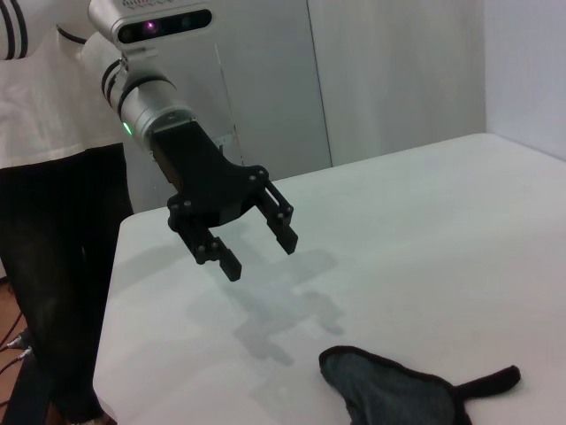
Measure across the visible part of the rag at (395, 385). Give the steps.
True size ≈ 12.9 cm
Edge pixels: (330, 385), (516, 385)
Apparent size = 516 - 330 = 186 px
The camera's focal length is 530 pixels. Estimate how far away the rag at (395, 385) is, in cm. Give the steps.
Distance = focal length * true size / apparent size = 530 * 12.9 / 186 = 36.8 cm
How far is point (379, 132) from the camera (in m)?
1.64
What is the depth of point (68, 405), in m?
1.35
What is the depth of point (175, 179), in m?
0.45
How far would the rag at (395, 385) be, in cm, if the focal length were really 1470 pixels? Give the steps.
Distance = focal length * true size / apparent size = 1470 * 12.9 / 186 = 102.0 cm
